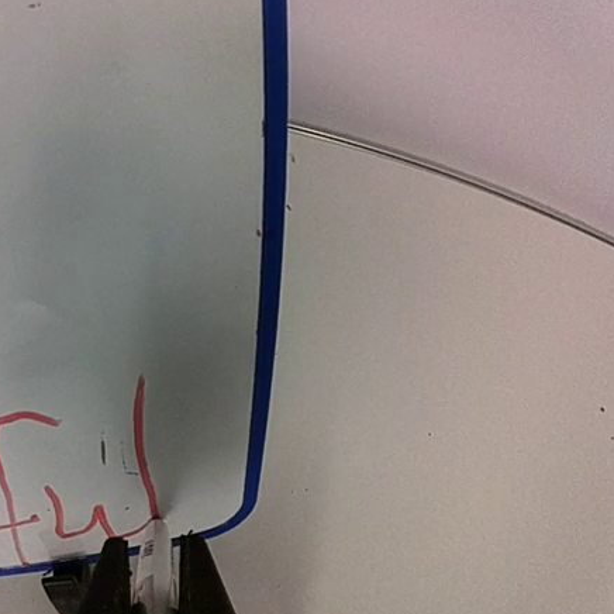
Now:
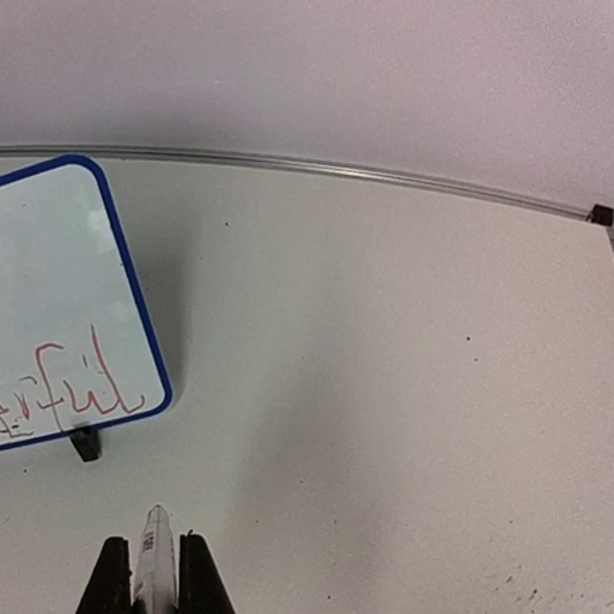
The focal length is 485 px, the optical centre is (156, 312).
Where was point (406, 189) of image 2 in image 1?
[494, 199]
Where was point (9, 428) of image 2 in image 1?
out of view
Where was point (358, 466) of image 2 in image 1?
[506, 596]
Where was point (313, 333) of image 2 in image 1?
[432, 388]
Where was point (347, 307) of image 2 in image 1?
[467, 352]
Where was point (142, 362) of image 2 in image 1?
[224, 455]
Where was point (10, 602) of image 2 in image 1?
out of view
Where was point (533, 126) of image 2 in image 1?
out of view
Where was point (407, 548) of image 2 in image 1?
out of view
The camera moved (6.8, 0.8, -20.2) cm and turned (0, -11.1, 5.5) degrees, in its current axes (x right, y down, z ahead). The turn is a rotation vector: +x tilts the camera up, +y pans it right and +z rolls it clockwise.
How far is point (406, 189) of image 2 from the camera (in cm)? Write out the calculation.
Match in image 1: (494, 199)
Lens distortion: too large to triangulate
Estimated depth ≈ 48.9 cm
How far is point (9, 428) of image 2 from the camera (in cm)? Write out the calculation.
Match in image 1: out of view, so can't triangulate
Estimated depth ≈ 37.4 cm
